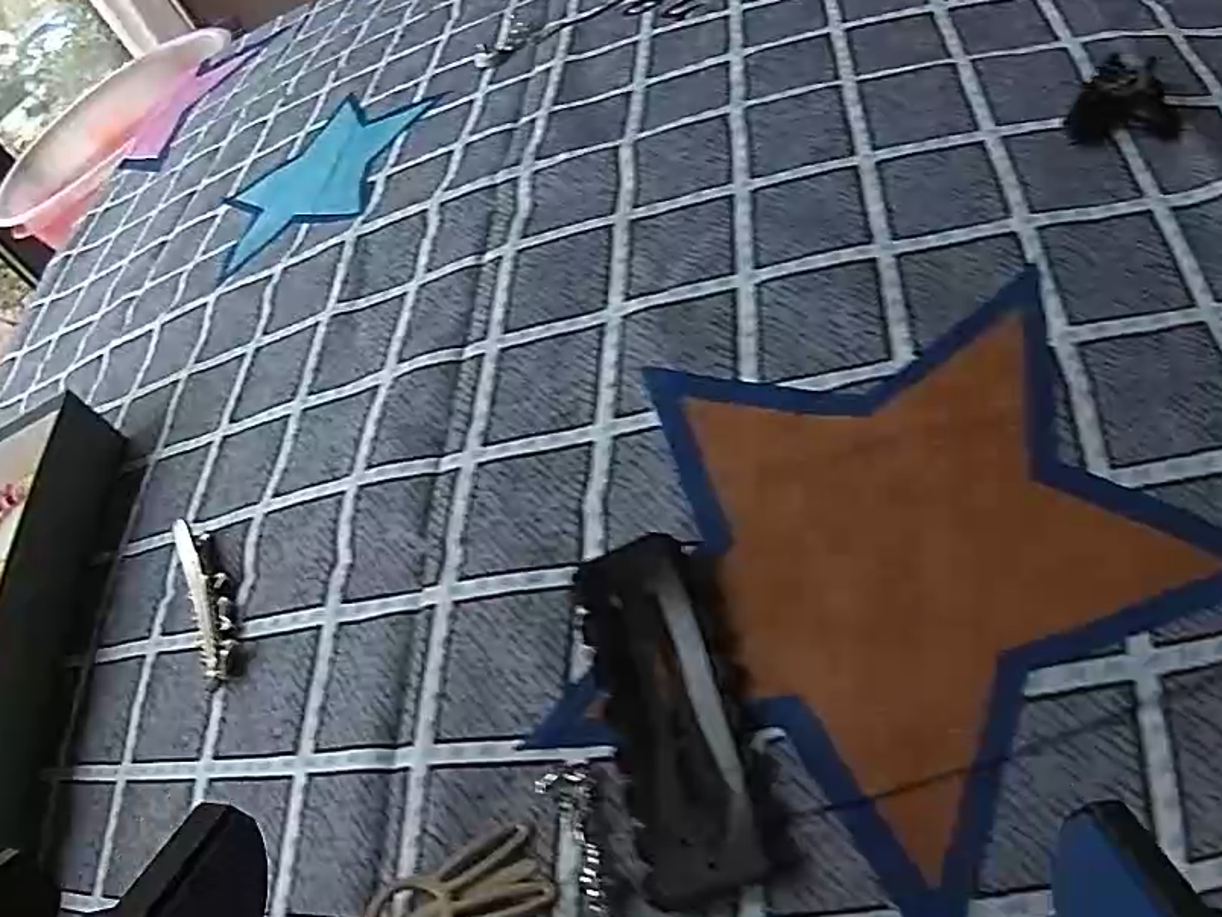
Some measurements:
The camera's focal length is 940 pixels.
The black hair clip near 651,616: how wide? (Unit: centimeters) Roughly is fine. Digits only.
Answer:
3
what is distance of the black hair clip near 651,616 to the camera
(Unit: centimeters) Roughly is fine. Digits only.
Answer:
20
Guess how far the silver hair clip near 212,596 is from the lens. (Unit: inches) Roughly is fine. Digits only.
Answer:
10
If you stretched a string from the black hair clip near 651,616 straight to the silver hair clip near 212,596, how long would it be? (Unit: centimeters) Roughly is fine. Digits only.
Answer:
15
